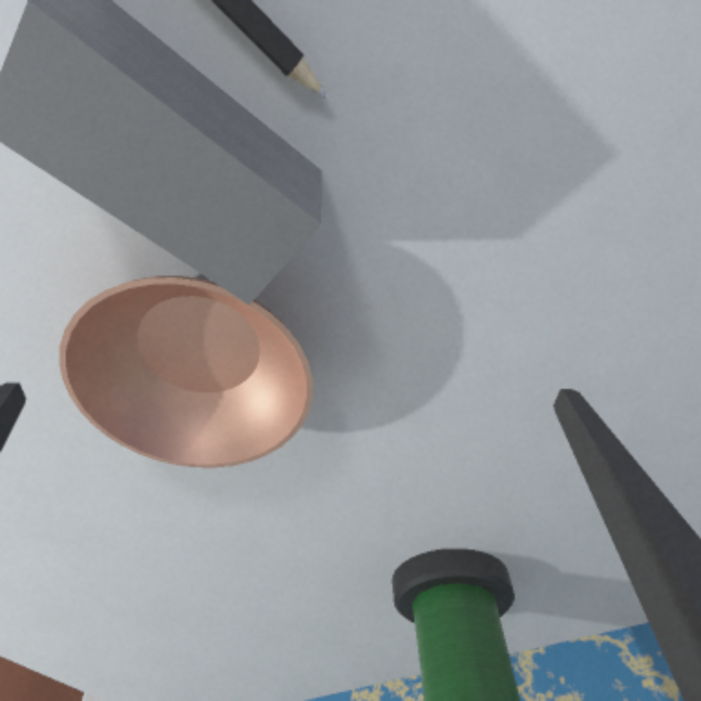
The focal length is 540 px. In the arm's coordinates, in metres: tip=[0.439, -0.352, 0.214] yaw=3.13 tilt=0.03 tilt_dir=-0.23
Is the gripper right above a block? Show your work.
Block: at (154, 143)
Where the gripper would land: (310, 120)
Error right in the picture ≈ -0.049 m
Error up in the picture ≈ 0.006 m, after correcting for the viewing angle (in raw pixels, the point is below the landing spot)
Picture right, in the arm's axes = (cos(yaw), sin(yaw)) = (cos(3.13), sin(3.13)) = (-1.000, 0.012)
Picture up, in the arm's axes = (-sin(yaw), cos(yaw)) = (-0.012, -1.000)
Move = error right × picture right + error up × picture up = -0.049 × (-1.000, 0.012) + 0.006 × (-0.012, -1.000) = (0.049, -0.007) m
Target = tip + move = (0.439, -0.352) + (0.049, -0.007) = (0.488, -0.359) m
Distance to move = √(0.049² + (-0.007)²) = 0.049 m
Lined up (within 0.02 m)? 0.049 ≥ 0.02, so no
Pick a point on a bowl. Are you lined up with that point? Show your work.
Bowl: at (185, 371)
Where the gripper would land: (310, 120)
Error right in the picture ≈ -0.065 m
Error up in the picture ≈ -0.132 m
Picture right, in the arm's axes = (cos(yaw), sin(yaw)) = (cos(3.13), sin(3.13)) = (-1.000, 0.012)
Picture up, in the arm's axes = (-sin(yaw), cos(yaw)) = (-0.012, -1.000)
Move = error right × picture right + error up × picture up = -0.065 × (-1.000, 0.012) + (-0.132) × (-0.012, -1.000) = (0.067, 0.131) m
Target = tip + move = (0.439, -0.352) + (0.067, 0.131) = (0.506, -0.221) m
Distance to move = √(0.067² + 0.131²) = 0.147 m
Lined up (within 0.02 m)? 0.147 ≥ 0.02, so no
